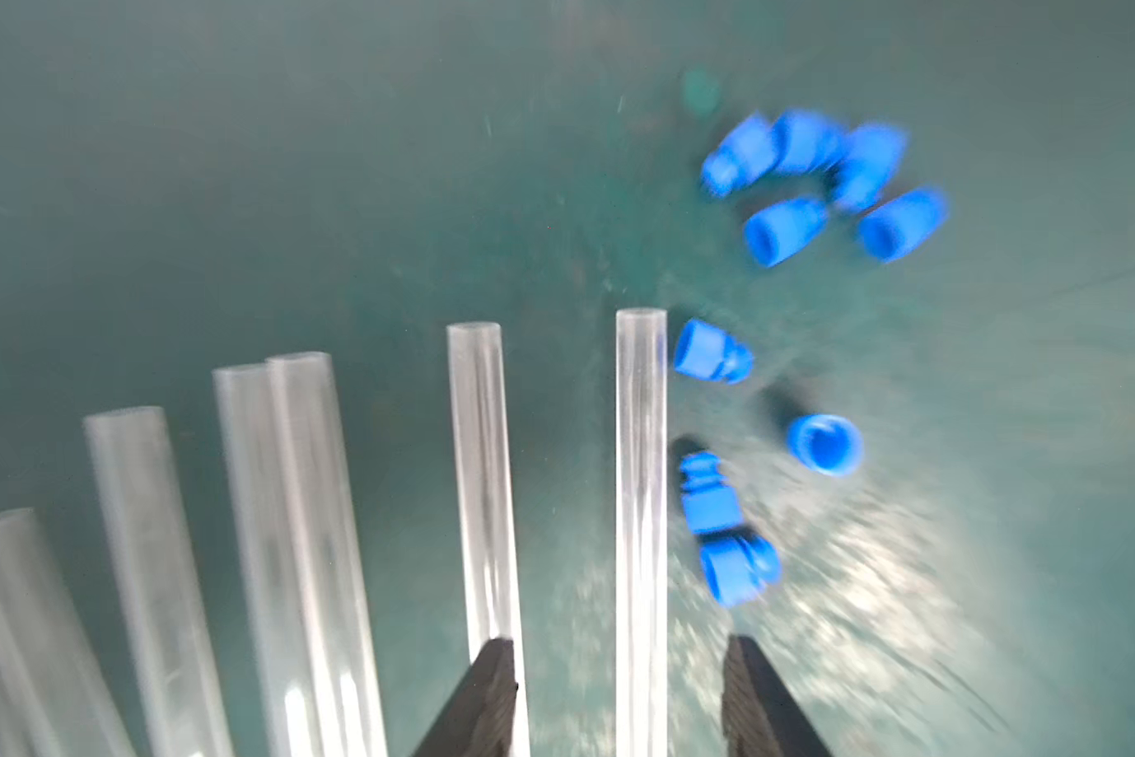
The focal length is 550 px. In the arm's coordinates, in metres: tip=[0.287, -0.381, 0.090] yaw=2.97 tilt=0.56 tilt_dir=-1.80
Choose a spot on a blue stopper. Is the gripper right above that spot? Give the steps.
Blue stopper: at (788, 222)
Spot straight below the gripper: (612, 569)
Offset right in the picture: about 0.051 m
Offset up in the picture: about 0.096 m
Picture right, in the arm's axes = (cos(yaw), sin(yaw)) = (cos(2.97), sin(2.97)) = (-0.985, 0.171)
Picture up, in the arm's axes = (-sin(yaw), cos(yaw)) = (-0.171, -0.985)
Move = offset right * picture right + offset up * picture up = 0.051 * (-0.985, 0.171) + 0.096 * (-0.171, -0.985) = (-0.067, -0.086) m
Goal = tip + move = (0.287, -0.381) + (-0.067, -0.086) = (0.220, -0.467) m
Length of the move = sqrt((-0.067)^2 + (-0.086)^2) = 0.109 m
Lined up (within 0.02 m)? 0.109 >= 0.02, so no
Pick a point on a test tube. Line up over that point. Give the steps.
Test tube: at (470, 338)
Spot straight below the gripper: (612, 569)
Offset right in the picture: about -0.043 m
Offset up in the picture: about 0.067 m
Picture right, in the arm's axes = (cos(yaw), sin(yaw)) = (cos(2.97), sin(2.97)) = (-0.985, 0.171)
Picture up, in the arm's axes = (-sin(yaw), cos(yaw)) = (-0.171, -0.985)
Move = offset right * picture right + offset up * picture up = -0.043 * (-0.985, 0.171) + 0.067 * (-0.171, -0.985) = (0.031, -0.073) m
Goal = tip + move = (0.287, -0.381) + (0.031, -0.073) = (0.318, -0.454) m
Length of the move = sqrt(0.031^2 + (-0.073)^2) = 0.079 m
Lined up already (within 0.02 m)? 0.079 >= 0.02, so no
